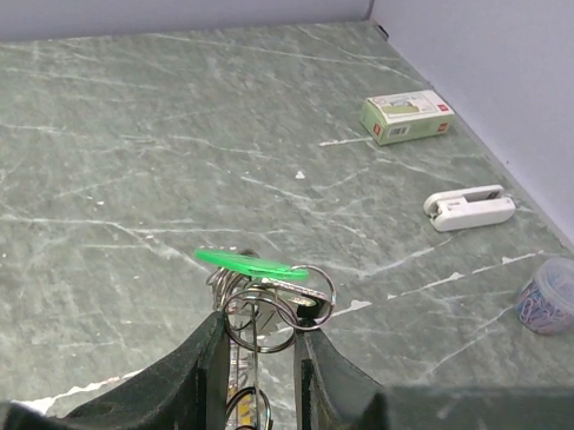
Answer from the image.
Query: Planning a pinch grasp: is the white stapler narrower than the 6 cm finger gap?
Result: yes
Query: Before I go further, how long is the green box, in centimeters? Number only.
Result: 11.9
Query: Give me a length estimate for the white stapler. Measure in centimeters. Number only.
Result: 10.0
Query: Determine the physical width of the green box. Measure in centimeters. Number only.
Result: 6.3
